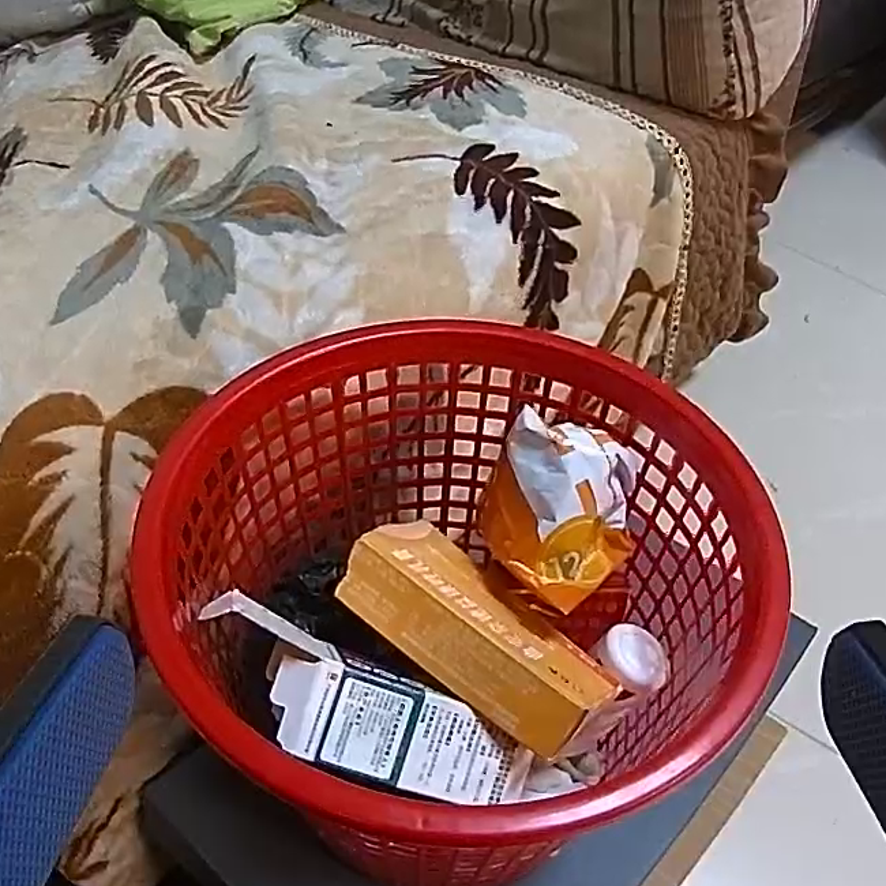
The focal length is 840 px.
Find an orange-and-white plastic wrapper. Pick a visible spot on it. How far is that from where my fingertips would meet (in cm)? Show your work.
Where the fingertips would meet: pixel (485, 613), depth ≈ 12.9 cm
Orange-and-white plastic wrapper: pixel (558, 496), depth ≈ 29.8 cm
Forward = object depth - fingertip depth = 29.8 - 12.9 = 16.9 cm
Right of the fingertips ≈ 2.7 cm
Down from the fingertips ≈ 0.4 cm
Distance = √(forward² + right² + down²) = √(16.9² + 2.7² + 0.4²) = 17.1 cm
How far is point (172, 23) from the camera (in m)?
0.670
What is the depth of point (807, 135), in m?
1.706
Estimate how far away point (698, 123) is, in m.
0.579
